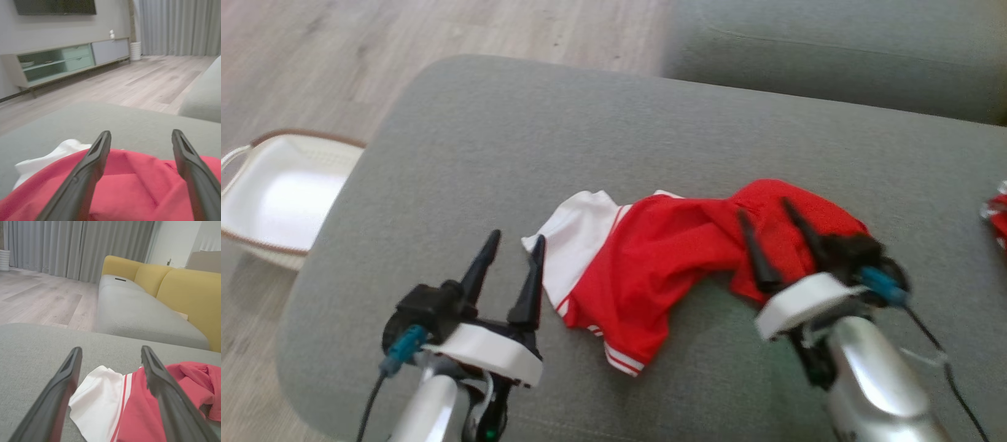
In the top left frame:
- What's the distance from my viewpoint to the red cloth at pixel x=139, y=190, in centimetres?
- About 16.0 centimetres.
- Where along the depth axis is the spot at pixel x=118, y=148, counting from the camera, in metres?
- About 0.285 metres.
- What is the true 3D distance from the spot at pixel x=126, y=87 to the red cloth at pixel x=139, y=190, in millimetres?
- About 1747 millimetres.
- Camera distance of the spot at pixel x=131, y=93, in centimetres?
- About 165.5 centimetres.
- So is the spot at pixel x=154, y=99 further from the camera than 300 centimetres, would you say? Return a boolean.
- False
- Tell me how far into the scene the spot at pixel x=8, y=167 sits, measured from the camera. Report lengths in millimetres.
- About 316 millimetres.
